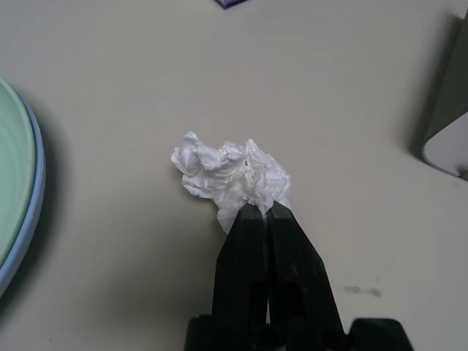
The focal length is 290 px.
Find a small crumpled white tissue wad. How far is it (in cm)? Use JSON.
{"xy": [232, 175], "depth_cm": 12.1}
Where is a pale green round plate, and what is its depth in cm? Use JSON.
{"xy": [11, 164], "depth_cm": 14.1}
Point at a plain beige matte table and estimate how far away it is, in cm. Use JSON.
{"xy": [131, 219], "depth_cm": 14.7}
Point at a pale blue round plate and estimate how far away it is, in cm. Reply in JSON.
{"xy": [33, 197], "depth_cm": 12.5}
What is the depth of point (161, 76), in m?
0.194
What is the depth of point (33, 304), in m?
0.128
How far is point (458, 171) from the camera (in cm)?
15.8
